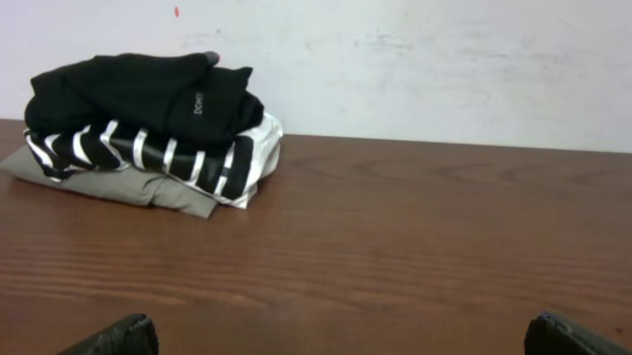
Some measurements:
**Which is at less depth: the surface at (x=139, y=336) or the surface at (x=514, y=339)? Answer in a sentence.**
The nearer one is the surface at (x=139, y=336).

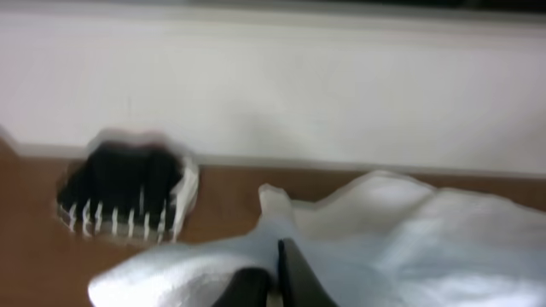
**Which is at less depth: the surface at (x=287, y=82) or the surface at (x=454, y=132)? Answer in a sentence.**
The nearer one is the surface at (x=287, y=82).

